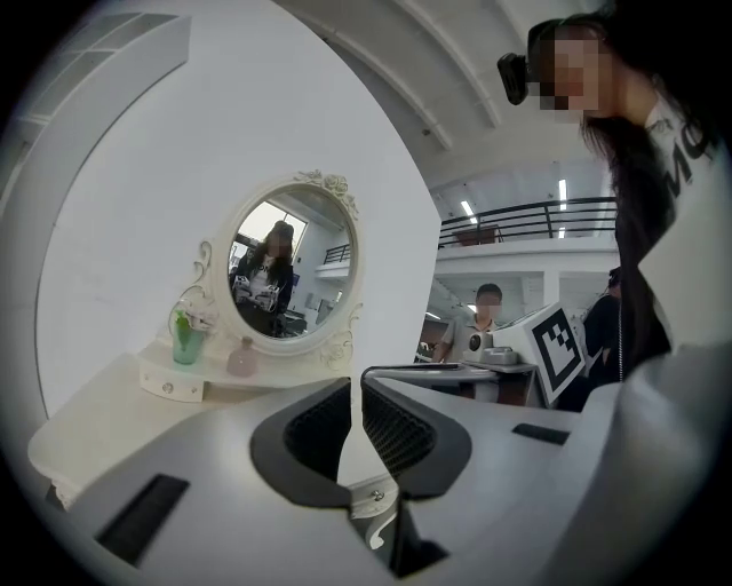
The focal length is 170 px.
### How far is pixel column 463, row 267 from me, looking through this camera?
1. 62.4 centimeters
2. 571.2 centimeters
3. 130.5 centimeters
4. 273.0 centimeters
4. 273.0 centimeters

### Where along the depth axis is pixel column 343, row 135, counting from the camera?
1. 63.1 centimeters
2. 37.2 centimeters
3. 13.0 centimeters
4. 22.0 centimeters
1. 63.1 centimeters

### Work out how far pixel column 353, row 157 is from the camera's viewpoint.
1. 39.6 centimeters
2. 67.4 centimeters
2. 67.4 centimeters

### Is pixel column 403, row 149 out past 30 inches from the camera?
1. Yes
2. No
1. Yes

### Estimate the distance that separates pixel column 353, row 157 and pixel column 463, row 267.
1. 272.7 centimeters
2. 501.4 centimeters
1. 272.7 centimeters

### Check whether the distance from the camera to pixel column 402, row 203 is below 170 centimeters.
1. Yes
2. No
1. Yes

